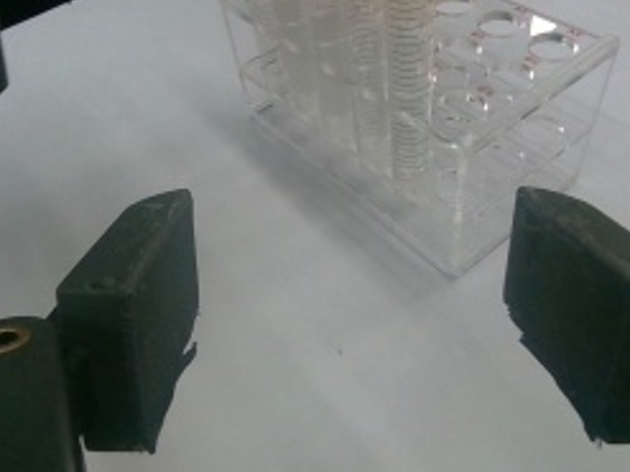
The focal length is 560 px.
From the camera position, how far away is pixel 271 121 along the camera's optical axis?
30.5 centimetres

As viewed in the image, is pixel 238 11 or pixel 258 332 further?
pixel 238 11

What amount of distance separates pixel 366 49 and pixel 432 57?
2.8 cm

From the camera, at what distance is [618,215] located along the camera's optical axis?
0.238m

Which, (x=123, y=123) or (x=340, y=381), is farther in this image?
(x=123, y=123)

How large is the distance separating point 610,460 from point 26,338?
0.180m

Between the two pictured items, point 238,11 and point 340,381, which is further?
point 238,11

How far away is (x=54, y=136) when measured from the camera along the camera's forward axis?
0.323m

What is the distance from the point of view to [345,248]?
245mm

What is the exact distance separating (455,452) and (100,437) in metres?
0.142

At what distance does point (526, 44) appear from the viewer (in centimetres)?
20.5

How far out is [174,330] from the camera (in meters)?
0.088

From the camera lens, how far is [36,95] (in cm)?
35.1

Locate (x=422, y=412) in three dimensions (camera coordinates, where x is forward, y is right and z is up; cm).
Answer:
(19.6, 3.8, -6.2)

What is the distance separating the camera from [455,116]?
0.187m

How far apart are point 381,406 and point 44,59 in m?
0.330

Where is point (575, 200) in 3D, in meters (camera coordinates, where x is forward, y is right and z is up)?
(0.096, 0.045, 0.006)

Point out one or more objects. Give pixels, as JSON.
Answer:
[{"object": "clear rack", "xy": [485, 121]}]
